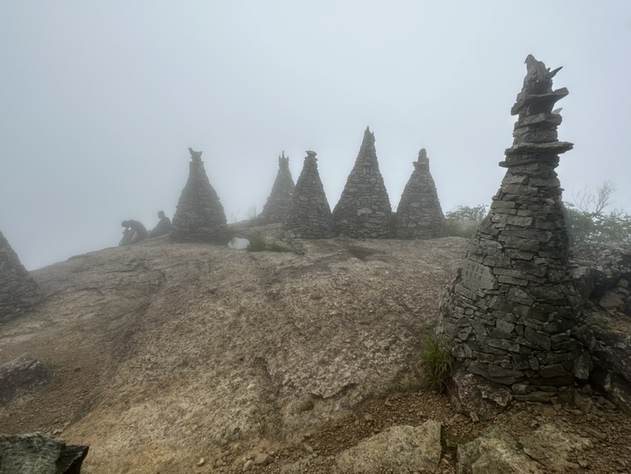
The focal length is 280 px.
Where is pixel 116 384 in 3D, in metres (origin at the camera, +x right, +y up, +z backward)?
(-4.46, -3.30, -6.27)

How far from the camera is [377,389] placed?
5156 millimetres

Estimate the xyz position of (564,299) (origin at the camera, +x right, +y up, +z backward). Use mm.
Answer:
(4029, -1003, -4535)

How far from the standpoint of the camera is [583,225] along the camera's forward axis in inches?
503

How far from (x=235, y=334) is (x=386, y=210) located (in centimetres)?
903

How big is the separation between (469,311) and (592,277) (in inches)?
119

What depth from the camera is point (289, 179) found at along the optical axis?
20.7m

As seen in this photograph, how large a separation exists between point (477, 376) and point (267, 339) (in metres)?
4.39

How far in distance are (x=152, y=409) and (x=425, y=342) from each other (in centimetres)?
556

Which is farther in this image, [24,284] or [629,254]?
[24,284]

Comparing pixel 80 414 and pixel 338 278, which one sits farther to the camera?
pixel 338 278

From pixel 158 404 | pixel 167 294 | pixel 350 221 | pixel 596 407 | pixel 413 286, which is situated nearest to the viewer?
pixel 596 407

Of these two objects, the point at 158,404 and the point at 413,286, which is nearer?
the point at 158,404

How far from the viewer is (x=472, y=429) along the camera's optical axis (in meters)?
4.33

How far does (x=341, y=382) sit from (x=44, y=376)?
23.3ft

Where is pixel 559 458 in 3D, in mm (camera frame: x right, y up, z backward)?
(3133, -2853, -3607)

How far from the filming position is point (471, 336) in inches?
198

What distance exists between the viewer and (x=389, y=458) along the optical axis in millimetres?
3990

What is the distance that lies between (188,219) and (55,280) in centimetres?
621

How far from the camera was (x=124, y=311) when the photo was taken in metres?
9.35

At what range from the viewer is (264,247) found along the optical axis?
1243 centimetres

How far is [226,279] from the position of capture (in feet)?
32.3

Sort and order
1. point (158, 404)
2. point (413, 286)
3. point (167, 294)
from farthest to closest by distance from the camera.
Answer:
1. point (167, 294)
2. point (413, 286)
3. point (158, 404)
